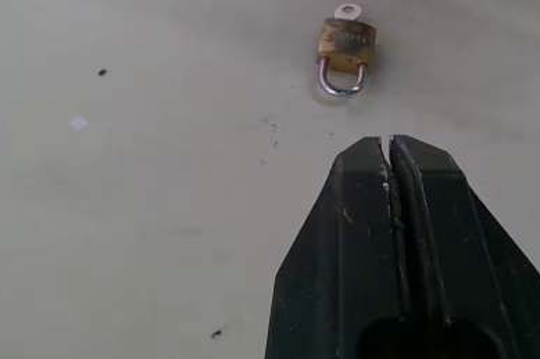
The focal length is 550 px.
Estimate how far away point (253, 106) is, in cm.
21.4
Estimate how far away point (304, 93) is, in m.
0.222
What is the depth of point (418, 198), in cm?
7.3
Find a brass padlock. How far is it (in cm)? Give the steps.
Pixel: (344, 51)
Edges: (317, 47), (373, 53)
Apparent size = √((373 − 317)² + (53 − 47)²) = 56 px
Real size ≈ 2.3 cm
Distance from the camera = focal length × real size ÷ apparent size = 550 × 2.3 ÷ 56 = 22.6 cm
